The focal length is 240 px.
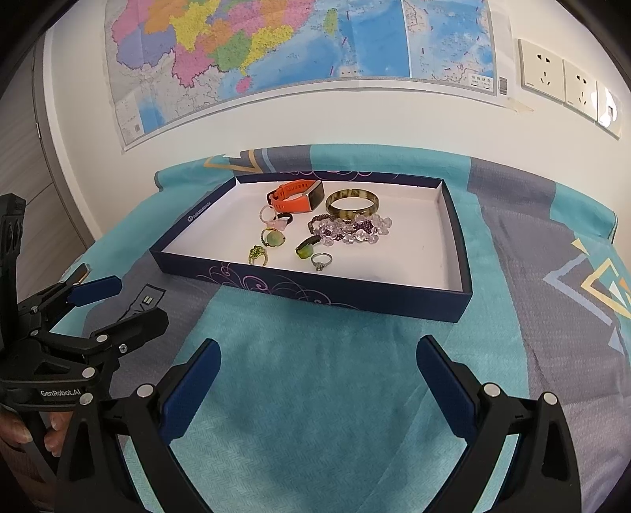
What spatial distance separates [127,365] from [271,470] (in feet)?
0.491

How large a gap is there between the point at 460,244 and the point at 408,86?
26.0cm

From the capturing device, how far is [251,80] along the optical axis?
1.010 ft

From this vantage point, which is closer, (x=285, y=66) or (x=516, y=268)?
(x=516, y=268)

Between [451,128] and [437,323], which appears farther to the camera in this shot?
[451,128]

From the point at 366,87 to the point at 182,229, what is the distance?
1.063 feet

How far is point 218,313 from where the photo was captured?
0.602 feet

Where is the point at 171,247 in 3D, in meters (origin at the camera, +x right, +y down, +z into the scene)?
(-0.168, -0.029, 0.241)

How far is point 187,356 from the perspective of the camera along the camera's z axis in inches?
6.10

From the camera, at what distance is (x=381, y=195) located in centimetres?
28.4

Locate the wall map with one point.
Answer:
(276, 47)

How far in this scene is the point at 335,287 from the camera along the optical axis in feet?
0.519

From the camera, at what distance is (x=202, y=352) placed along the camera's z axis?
9.2 cm

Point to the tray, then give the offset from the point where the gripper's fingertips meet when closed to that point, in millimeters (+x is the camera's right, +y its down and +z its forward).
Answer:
(315,288), offset (-2, -26, 37)

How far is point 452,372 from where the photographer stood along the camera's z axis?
7.5 cm

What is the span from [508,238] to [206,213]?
36.9 centimetres

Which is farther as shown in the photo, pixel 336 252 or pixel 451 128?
pixel 451 128

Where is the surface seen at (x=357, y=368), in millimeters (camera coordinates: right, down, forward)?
(24, 58, 138)

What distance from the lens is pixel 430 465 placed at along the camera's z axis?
86 millimetres
